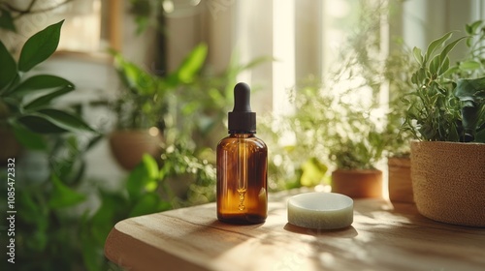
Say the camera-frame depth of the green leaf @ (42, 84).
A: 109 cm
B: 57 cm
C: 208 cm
B
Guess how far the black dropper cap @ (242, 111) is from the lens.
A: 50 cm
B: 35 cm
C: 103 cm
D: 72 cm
A
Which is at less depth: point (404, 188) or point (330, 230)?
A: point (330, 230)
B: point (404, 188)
A
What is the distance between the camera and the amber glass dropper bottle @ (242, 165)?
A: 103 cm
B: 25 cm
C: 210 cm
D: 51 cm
D
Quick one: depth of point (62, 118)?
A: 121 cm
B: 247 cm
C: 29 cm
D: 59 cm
D
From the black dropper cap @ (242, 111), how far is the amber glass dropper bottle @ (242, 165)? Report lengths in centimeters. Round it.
4 cm
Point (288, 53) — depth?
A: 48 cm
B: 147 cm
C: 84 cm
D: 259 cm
C
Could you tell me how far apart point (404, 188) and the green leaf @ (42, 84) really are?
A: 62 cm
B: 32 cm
B
